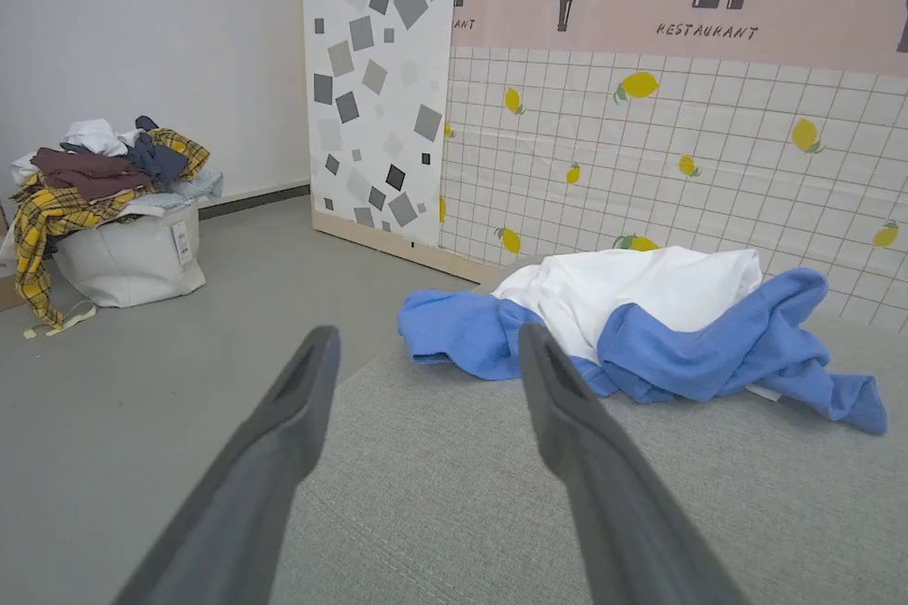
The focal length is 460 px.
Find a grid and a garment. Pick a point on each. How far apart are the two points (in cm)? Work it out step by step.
Grid: pixel (800, 205), depth ≈ 84.9 cm
Garment: pixel (102, 175), depth ≈ 100.8 cm
Gap across the image ≈ 144.4 cm
Depth gap = 100.8 - 84.9 = 15.9 cm
Total distance = √(gap across the image² + depth gap²) = √(144.4² + 15.9²) = 145.3 cm
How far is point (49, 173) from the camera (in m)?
1.007
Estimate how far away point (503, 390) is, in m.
0.359
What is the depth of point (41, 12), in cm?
119.4
